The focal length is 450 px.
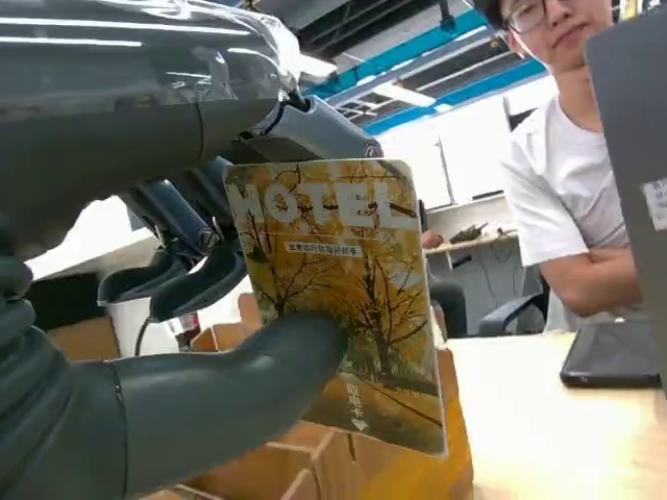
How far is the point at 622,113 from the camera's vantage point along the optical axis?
9.60 inches

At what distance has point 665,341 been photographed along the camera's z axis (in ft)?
0.86

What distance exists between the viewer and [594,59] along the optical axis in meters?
0.25

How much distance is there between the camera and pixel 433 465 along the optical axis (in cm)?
23.7

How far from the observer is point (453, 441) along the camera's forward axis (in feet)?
0.83

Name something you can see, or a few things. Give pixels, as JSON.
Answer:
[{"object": "card", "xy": [339, 302]}]

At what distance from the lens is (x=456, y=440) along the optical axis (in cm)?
25.6

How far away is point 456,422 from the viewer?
0.26 metres
